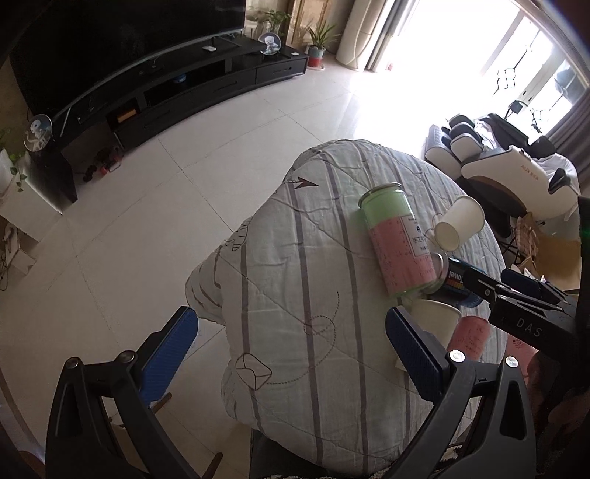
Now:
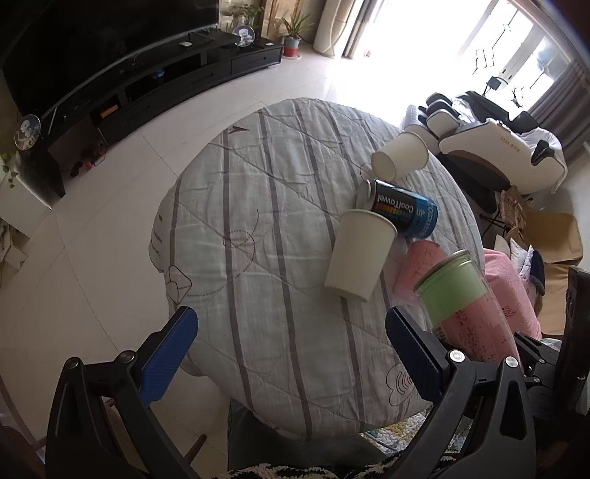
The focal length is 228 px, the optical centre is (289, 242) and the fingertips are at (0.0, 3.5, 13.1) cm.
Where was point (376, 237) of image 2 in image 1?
[448, 325]
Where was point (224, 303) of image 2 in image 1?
[306, 389]
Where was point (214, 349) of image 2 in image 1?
[292, 427]
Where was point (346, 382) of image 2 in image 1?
[399, 437]
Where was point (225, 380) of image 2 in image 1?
[299, 447]
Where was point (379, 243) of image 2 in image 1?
[449, 329]
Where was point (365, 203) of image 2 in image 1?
[437, 280]
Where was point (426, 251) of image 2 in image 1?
[478, 327]
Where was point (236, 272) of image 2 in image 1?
[318, 359]
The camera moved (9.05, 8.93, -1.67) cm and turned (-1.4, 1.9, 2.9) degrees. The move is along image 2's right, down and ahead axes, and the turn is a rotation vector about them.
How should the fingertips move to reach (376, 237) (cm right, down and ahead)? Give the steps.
In image 1: (448, 325)
Lens distortion: too large to triangulate
Depth by eye ≈ 22.8 cm
Right of the camera ≈ 9.2 cm
Down from the camera ≈ -0.5 cm
Offset = (right, down, depth) - fingertips = (9.2, -0.5, 22.8) - (0.0, 3.5, 13.1) = (9.2, -4.0, 9.7) cm
Is that point where the fingertips would close? no
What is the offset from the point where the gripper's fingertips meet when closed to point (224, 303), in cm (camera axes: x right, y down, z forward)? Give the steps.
In image 1: (306, 389)
Lens distortion: too large to triangulate
Depth by eye ≈ 23.5 cm
Right of the camera ≈ -7.1 cm
Down from the camera ≈ 6.7 cm
Offset = (right, down, depth) - fingertips = (-7.1, 6.7, 23.5) - (0.0, 3.5, 13.1) = (-7.1, 3.2, 10.4) cm
Is that point where the fingertips would close? no
